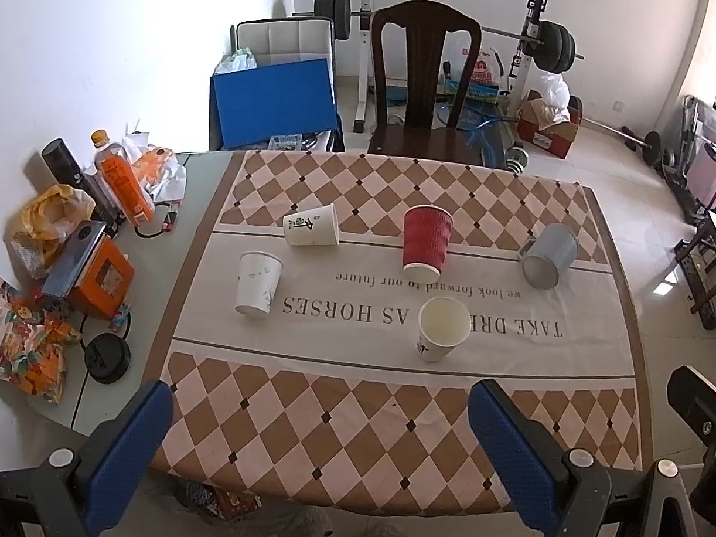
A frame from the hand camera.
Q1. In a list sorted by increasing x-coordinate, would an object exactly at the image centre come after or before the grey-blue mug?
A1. Before

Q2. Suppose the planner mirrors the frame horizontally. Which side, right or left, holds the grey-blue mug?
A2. Left

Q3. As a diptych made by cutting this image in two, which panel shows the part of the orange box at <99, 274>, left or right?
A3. Left

